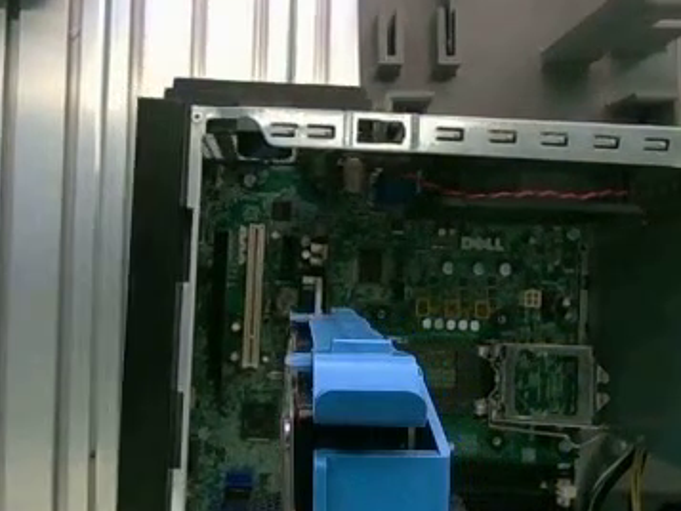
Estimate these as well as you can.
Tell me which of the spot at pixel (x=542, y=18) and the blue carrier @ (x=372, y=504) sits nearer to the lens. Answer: blue carrier @ (x=372, y=504)
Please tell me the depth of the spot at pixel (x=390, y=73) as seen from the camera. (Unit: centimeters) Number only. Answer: 48.1
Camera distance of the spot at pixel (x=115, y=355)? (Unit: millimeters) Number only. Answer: 474
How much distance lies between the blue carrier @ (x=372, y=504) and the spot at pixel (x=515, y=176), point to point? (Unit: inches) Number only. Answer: 9.3
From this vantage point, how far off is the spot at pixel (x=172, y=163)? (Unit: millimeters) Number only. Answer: 305
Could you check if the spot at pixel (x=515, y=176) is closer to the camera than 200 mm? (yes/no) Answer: no
